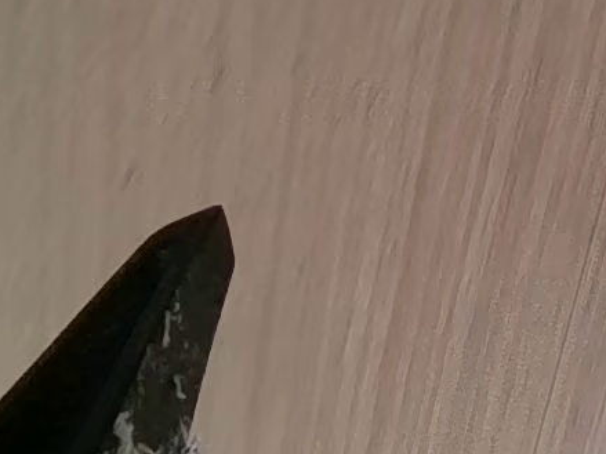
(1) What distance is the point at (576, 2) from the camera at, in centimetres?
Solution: 15.0 cm
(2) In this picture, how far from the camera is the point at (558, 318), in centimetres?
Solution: 16.9 cm
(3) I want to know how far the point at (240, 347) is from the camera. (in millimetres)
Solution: 201 mm
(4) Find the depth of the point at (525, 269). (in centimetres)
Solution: 16.9 cm
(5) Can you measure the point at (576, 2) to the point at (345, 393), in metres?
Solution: 0.094 m
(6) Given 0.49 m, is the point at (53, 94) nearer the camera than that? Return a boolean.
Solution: True
